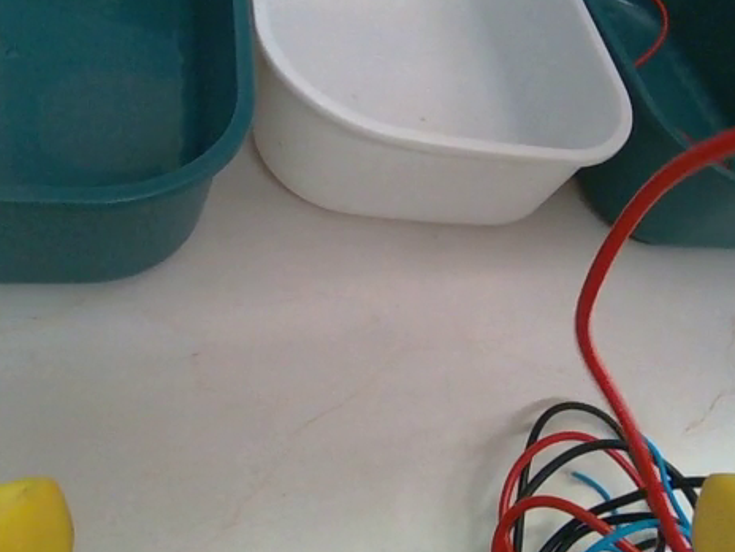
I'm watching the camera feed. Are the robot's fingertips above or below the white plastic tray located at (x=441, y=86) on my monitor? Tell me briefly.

In the frame, the robot's fingertips are below the white plastic tray located at (x=441, y=86).

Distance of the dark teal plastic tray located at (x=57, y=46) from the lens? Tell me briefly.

It's 0.261 m away.

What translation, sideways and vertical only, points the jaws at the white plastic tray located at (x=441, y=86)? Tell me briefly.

You'd go 0.034 m to the right and 0.019 m up.

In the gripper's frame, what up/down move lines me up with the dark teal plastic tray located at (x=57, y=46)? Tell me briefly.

Shift 0.046 m up.

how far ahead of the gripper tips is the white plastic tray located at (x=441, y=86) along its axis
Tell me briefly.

About 0.275 m.

